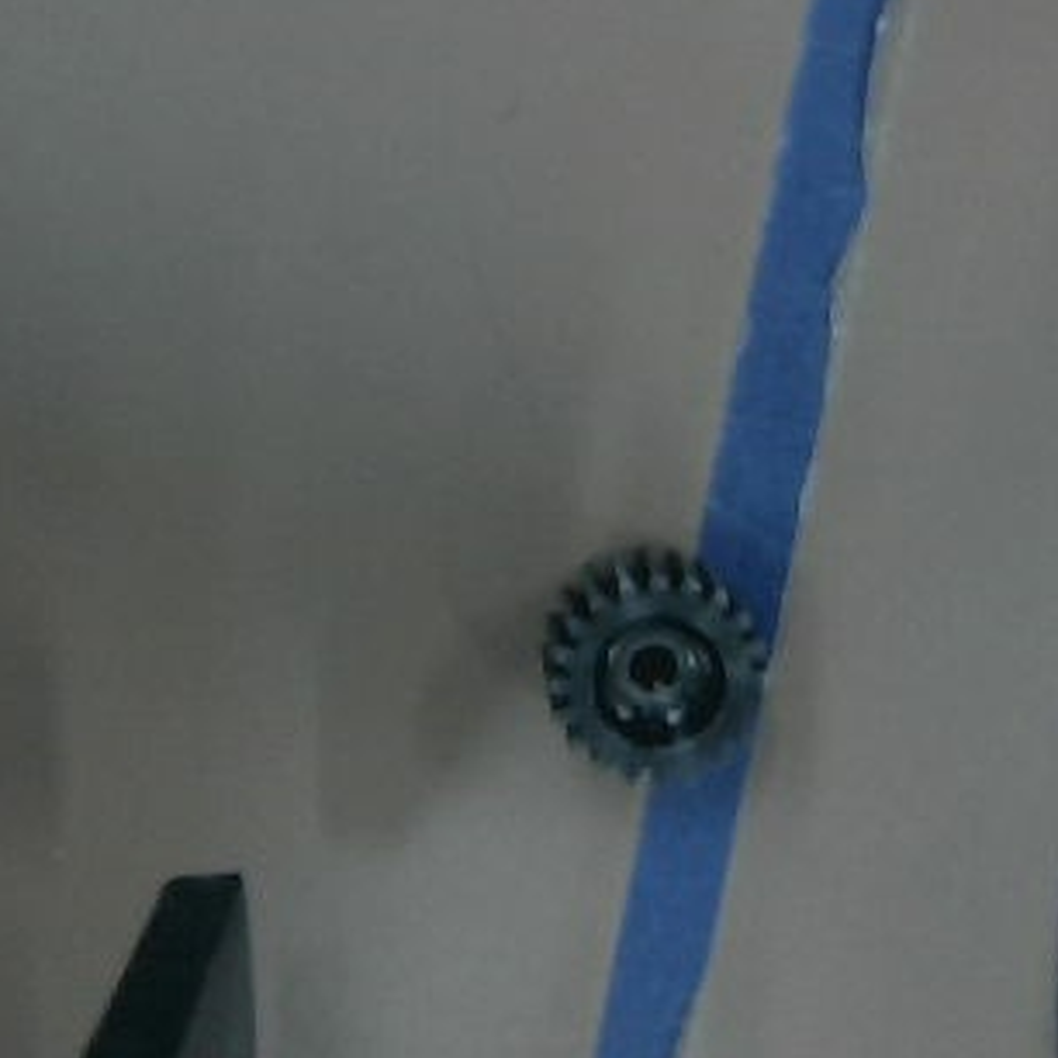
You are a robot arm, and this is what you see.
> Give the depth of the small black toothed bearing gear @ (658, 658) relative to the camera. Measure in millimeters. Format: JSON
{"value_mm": 168}
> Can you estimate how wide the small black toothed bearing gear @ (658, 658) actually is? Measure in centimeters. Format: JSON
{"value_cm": 2.3}
